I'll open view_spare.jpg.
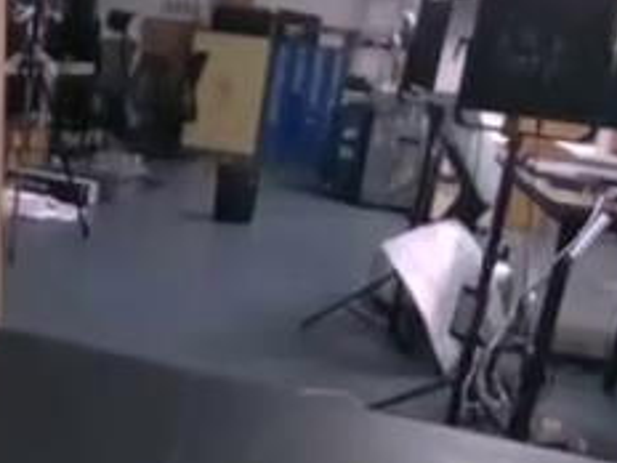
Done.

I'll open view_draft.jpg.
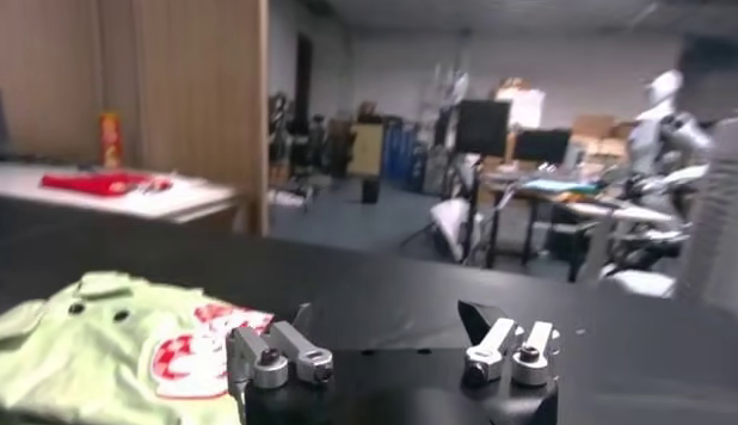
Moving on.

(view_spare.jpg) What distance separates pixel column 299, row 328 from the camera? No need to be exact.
3.5 m
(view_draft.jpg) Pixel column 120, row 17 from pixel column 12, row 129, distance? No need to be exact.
0.6 m
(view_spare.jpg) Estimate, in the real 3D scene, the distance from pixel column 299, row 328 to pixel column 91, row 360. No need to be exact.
2.9 m
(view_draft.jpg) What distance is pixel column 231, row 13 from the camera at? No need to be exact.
1.2 m
